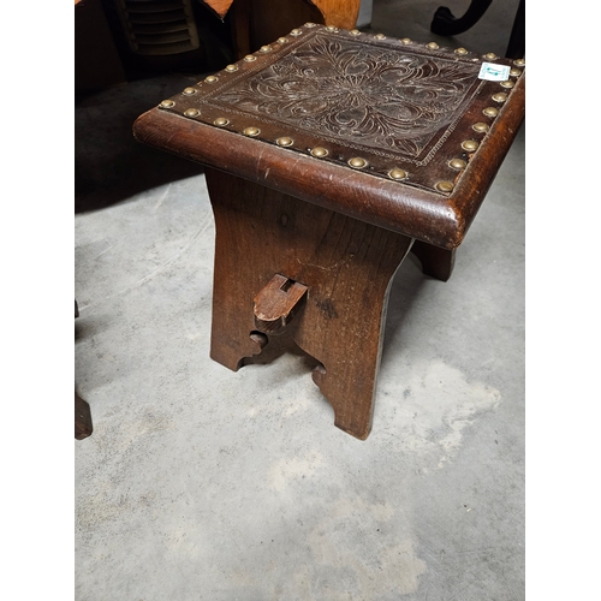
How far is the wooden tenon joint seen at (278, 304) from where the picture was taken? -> 97.5 centimetres.
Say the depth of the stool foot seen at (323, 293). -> That's 99.3 centimetres.
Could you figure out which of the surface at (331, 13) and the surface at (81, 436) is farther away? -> The surface at (331, 13).
